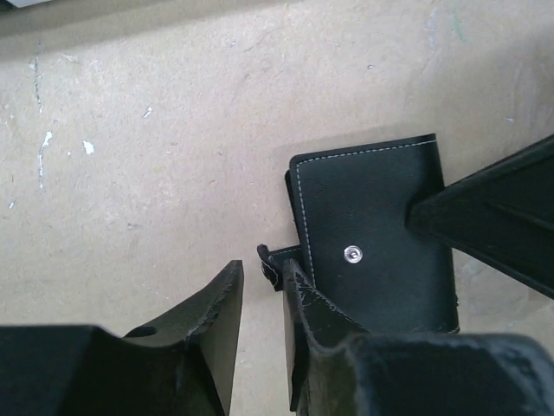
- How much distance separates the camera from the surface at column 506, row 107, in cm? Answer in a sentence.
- From the lens, the surface at column 506, row 107 is about 17.6 centimetres away.
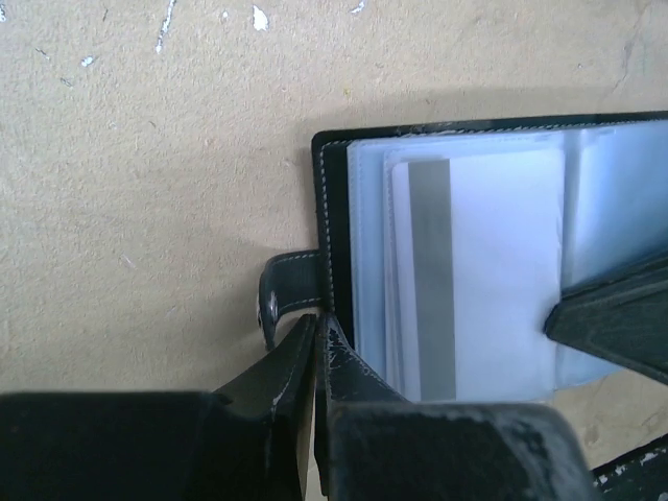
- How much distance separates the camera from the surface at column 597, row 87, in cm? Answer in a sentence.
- From the lens, the surface at column 597, row 87 is about 19.8 centimetres away.
